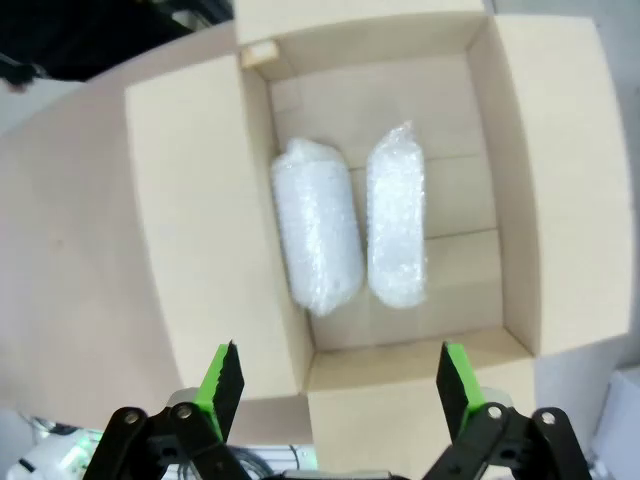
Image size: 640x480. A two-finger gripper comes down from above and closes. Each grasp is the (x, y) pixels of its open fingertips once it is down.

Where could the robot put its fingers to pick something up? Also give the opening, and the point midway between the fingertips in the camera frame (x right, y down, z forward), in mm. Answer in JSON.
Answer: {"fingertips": [[358, 214], [430, 213]], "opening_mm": 75, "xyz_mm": [76, -35, 365]}

